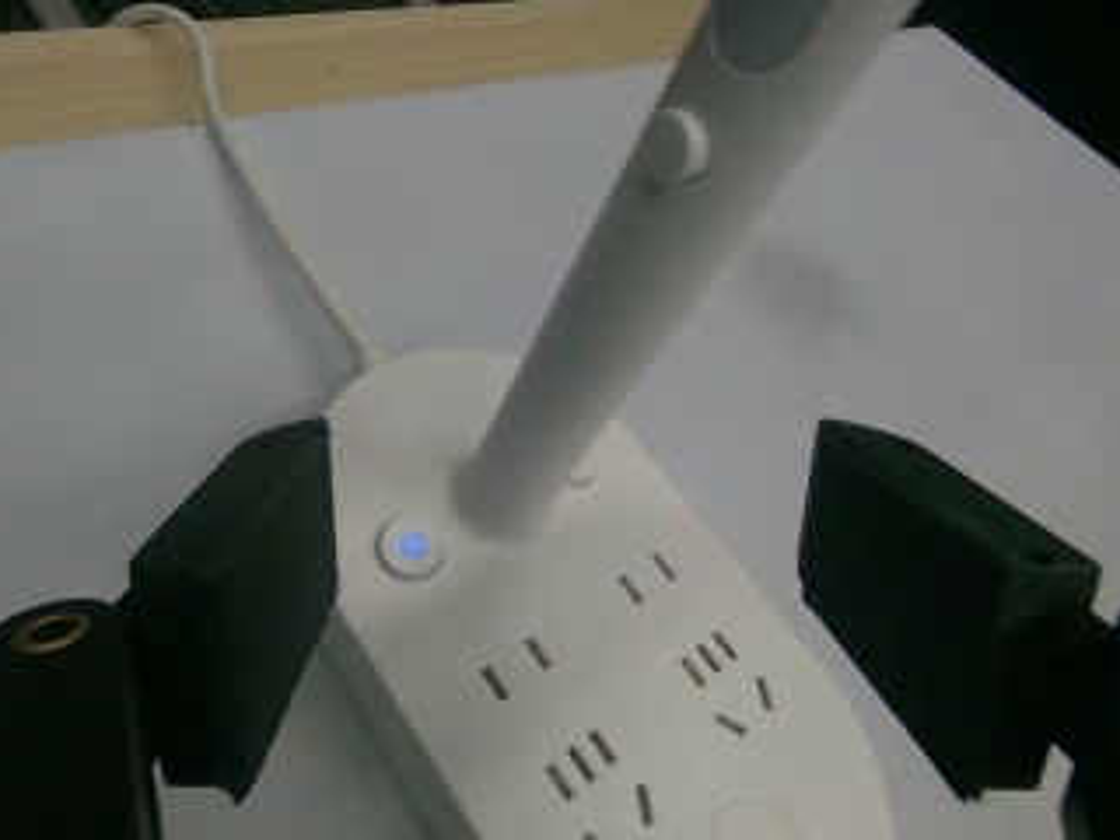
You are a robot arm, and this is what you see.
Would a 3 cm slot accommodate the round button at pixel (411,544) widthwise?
yes
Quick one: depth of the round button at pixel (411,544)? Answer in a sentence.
The z-distance from the camera to the round button at pixel (411,544) is 17.6 cm.
